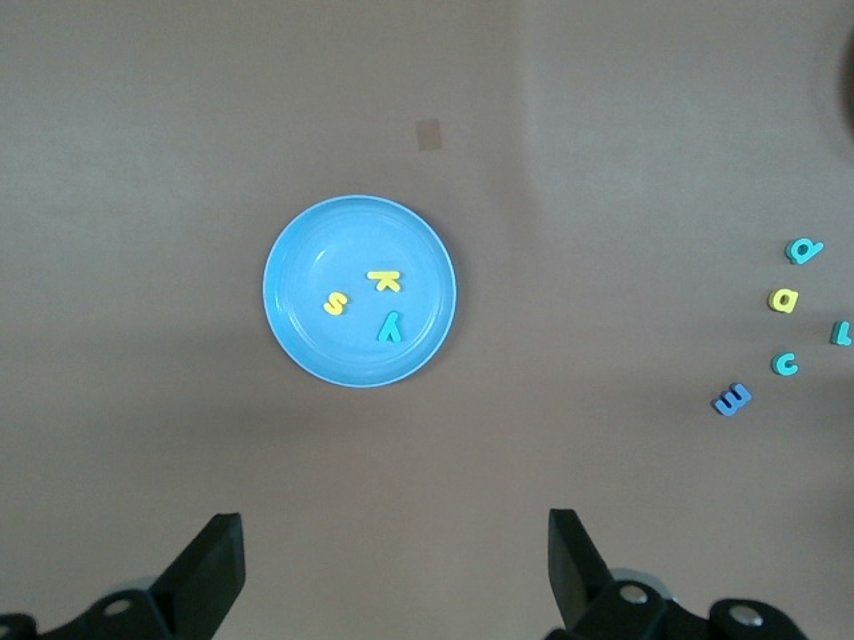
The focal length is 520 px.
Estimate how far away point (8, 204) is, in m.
0.538
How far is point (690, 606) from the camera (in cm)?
62.5
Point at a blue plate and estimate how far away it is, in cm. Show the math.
Position in the image: (360, 283)
Edge pixels: (263, 290), (455, 290)
Size in the image = 455 − 263 = 192 px
Actual size ≈ 19.8 cm
Distance from the camera = focal length × actual size ÷ size in the image = 520 × 19.8 ÷ 192 = 53.6 cm
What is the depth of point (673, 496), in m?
0.600
